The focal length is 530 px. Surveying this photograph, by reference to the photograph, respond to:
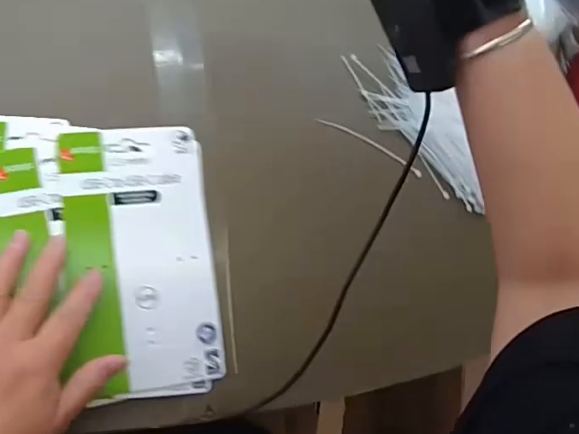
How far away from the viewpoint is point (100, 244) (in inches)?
12.92

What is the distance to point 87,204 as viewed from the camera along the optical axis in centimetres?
33.1

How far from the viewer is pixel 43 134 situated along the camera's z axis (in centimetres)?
32.4

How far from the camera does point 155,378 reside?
33.1cm

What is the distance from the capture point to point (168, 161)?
1.189 ft

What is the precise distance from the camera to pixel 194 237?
0.365 metres
